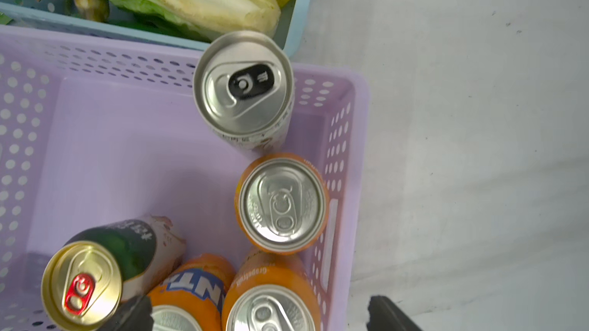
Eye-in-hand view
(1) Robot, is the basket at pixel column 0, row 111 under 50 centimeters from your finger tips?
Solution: Yes.
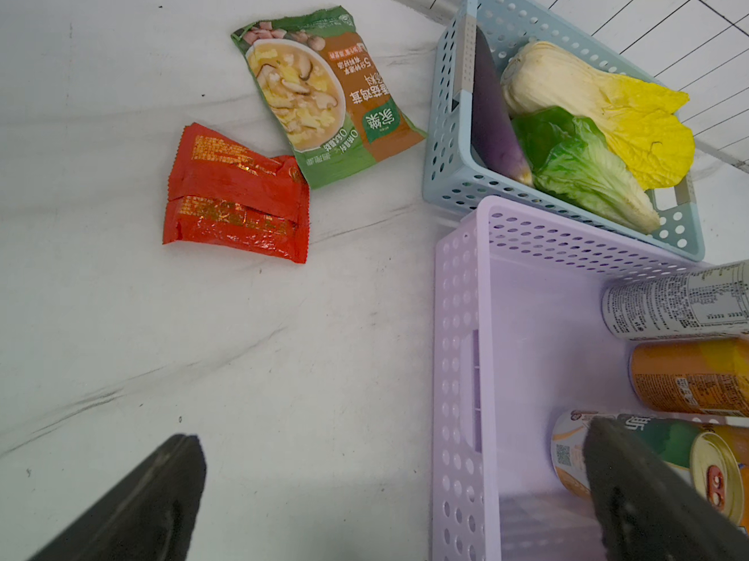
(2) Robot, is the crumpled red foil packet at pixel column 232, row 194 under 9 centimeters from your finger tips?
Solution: No.
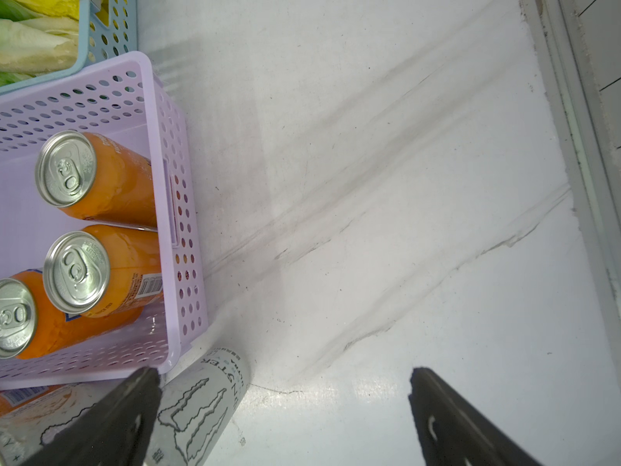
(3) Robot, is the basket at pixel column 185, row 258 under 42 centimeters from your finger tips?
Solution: Yes.
